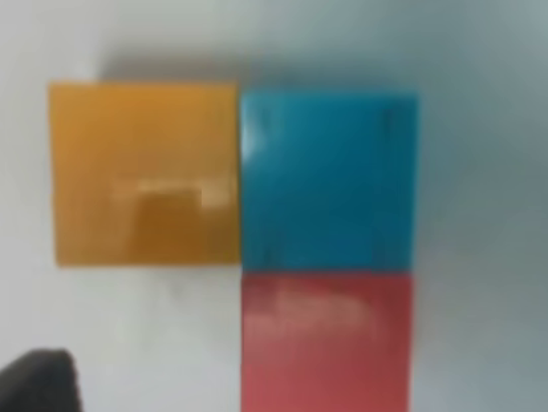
Prompt: Compared with the orange block at <146, 153>, is the red block at <325, 335> on the right or the left in the picture?
Options: right | left
Response: right

Prompt: Which way along the image's horizontal axis does the blue block at <328, 156> need to go to meet the orange block at <146, 153>? Reply with left or right.
Options: right | left
Response: left

Prompt: Moving the red block at <325, 335> toward the blue block at <328, 156>: up or down, as seen in the picture?
Options: down | up
Response: up

Prompt: Would the gripper, opening to 10 centimeters, be wide enough for the orange block at <146, 153>?
Options: Yes | No
Response: Yes

Prompt: In the image, to move the red block at <325, 335> to the orange block at <146, 153>, is the direction down or up?
Options: down | up
Response: up

Prompt: Does the blue block at <328, 156> measure wider than 9.8 centimeters?
Options: Yes | No
Response: No

